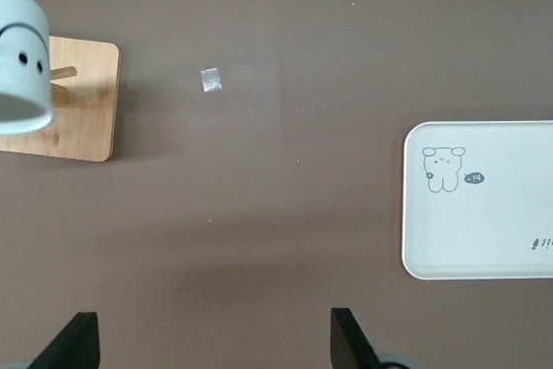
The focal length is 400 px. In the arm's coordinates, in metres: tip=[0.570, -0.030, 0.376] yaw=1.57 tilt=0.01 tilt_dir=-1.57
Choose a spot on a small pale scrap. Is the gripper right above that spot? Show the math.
Small pale scrap: pixel (209, 80)
Spot straight below the gripper: (238, 190)
Error right in the picture: about -0.035 m
Error up in the picture: about 0.152 m
Picture right, in the arm's axes = (cos(yaw), sin(yaw)) = (cos(1.57), sin(1.57)) = (0.001, 1.000)
Picture up, in the arm's axes = (-sin(yaw), cos(yaw)) = (-1.000, 0.001)
Move = error right * picture right + error up * picture up = -0.035 * (0.001, 1.000) + 0.152 * (-1.000, 0.001) = (-0.152, -0.035) m
Target = tip + move = (0.570, -0.030) + (-0.152, -0.035) = (0.418, -0.065) m
Length of the move = sqrt((-0.152)^2 + (-0.035)^2) = 0.156 m
Lined up (within 0.02 m)? 0.156 >= 0.02, so no
